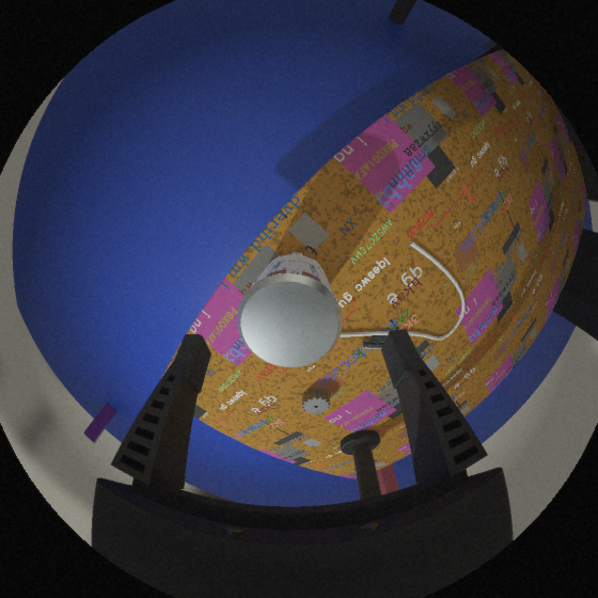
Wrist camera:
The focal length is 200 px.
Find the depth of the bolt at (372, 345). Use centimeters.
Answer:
25.4 cm
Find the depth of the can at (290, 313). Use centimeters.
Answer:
12.9 cm
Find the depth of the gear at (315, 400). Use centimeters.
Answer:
27.7 cm
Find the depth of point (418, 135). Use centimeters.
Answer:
16.3 cm
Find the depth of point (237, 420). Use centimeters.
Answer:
33.5 cm
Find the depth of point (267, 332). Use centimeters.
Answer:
13.5 cm
